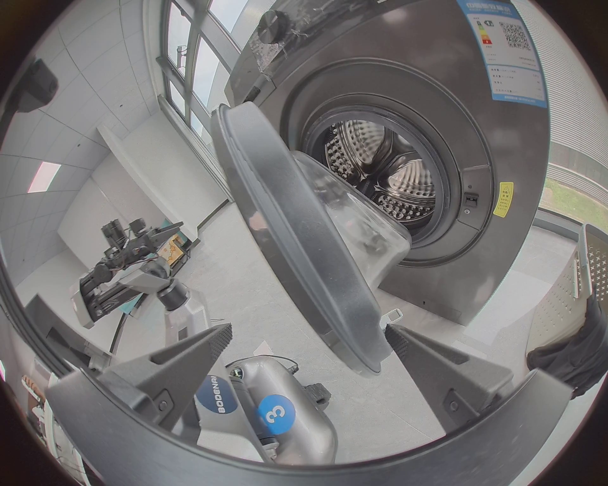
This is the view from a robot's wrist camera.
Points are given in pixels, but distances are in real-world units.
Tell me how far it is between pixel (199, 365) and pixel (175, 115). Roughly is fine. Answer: 416 cm
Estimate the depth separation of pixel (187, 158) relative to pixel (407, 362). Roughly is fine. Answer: 260 cm
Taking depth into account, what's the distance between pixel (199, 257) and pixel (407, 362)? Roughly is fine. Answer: 252 cm
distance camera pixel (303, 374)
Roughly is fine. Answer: 52 cm
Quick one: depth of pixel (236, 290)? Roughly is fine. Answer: 111 cm
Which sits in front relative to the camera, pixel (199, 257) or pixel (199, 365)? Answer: Pixel (199, 365)
